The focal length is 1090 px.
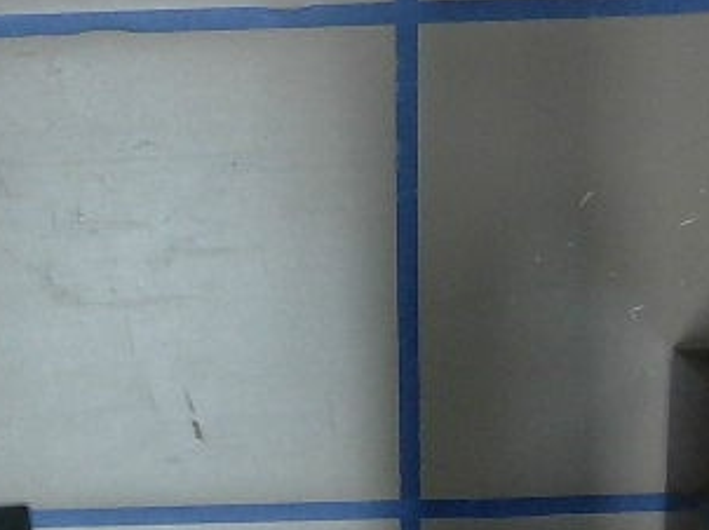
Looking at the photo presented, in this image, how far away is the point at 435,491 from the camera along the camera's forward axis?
523 mm

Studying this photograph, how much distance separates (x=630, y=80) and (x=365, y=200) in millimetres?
129

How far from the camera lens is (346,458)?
0.52 metres

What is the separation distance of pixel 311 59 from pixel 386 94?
0.122ft

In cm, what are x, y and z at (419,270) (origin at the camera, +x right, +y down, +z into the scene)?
(2.9, 0.3, 50.4)

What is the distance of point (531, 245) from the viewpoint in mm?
504

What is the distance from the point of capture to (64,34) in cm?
47.7

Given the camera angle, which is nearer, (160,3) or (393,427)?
(160,3)

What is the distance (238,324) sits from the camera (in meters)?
0.50

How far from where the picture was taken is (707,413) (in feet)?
1.59

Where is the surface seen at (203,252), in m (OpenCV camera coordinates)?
(-0.070, -0.006, 0.498)

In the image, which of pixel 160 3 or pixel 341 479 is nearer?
pixel 160 3

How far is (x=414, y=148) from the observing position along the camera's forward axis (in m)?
0.49

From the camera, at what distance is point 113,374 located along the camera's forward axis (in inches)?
19.94

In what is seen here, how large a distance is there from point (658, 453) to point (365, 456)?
0.14 m

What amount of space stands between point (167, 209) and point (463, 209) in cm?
13.5

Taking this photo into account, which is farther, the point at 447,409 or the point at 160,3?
the point at 447,409

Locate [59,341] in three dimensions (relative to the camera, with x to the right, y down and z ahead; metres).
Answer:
(-0.138, 0.036, 0.502)

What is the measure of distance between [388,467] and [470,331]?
0.08m

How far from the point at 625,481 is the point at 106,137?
0.958ft

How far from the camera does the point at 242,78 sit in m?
0.48
